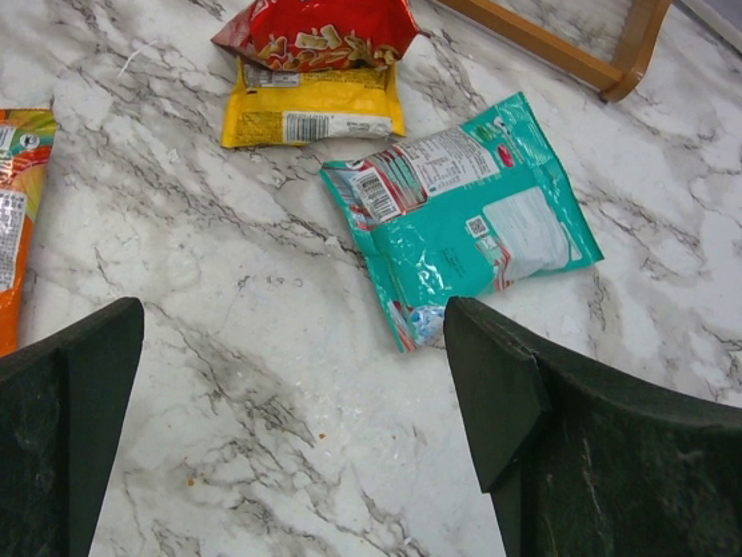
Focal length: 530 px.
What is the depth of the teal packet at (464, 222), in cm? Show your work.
Real size ~ 11.3 cm
Edge pixels: (425, 136), (496, 290)
Apparent size = sqrt((496 - 425)**2 + (290 - 136)**2) = 170 px
Depth = focal length * real size / apparent size = 530 * 11.3 / 170 = 35.2 cm
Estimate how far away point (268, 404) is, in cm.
32.3
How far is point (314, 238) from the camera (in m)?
0.357
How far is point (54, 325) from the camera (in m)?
0.316
